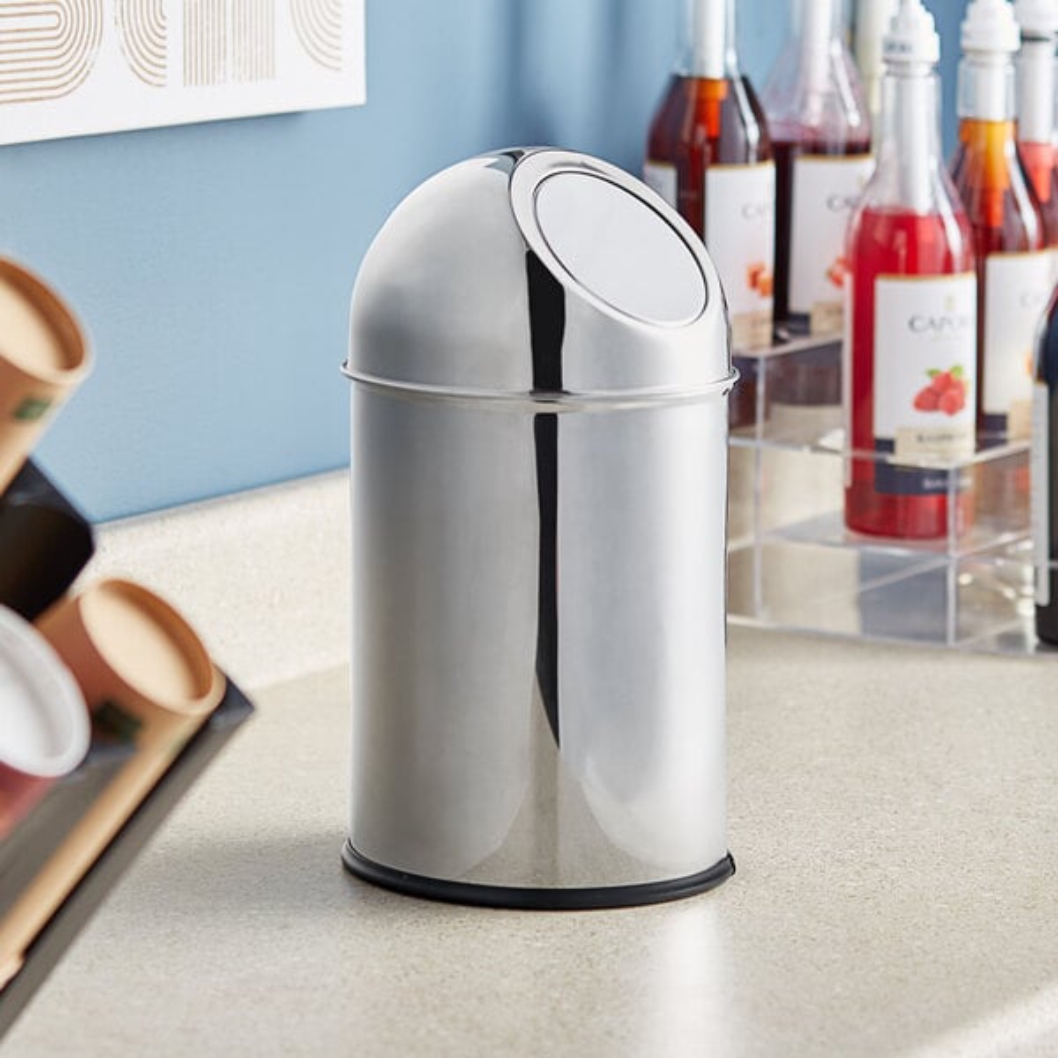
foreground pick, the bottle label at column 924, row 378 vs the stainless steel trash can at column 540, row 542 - The stainless steel trash can.
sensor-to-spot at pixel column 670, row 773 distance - 1.6 metres.
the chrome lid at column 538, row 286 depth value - 1.6 metres.
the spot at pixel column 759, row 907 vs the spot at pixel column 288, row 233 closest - The spot at pixel column 759, row 907.
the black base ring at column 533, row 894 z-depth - 1.6 metres.
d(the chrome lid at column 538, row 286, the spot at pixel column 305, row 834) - 0.3 metres.
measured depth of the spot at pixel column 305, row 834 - 1.7 metres.
